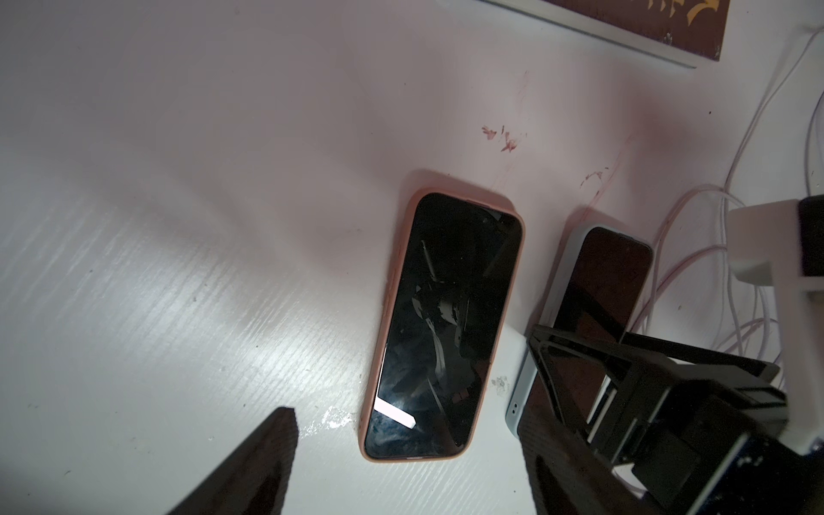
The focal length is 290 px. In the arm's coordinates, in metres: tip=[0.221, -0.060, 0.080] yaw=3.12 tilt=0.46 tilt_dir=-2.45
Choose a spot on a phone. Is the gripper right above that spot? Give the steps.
Phone: pixel (459, 252)
Where the gripper would land: (364, 328)
Gap right in the picture: about 0.054 m
Gap up in the picture: about 0.038 m
Picture right, in the arm's axes = (cos(yaw), sin(yaw)) = (cos(3.12), sin(3.12)) = (-1.000, 0.022)
Picture up, in the arm's axes = (-sin(yaw), cos(yaw)) = (-0.022, -1.000)
Move = gap right * picture right + gap up * picture up = 0.054 * (-1.000, 0.022) + 0.038 * (-0.022, -1.000) = (-0.055, -0.037) m
Target = tip + move = (0.221, -0.060) + (-0.055, -0.037) = (0.166, -0.097) m
Length of the move = sqrt((-0.055)^2 + (-0.037)^2) = 0.066 m
Lined up (within 0.02 m)? 0.066 >= 0.02, so no
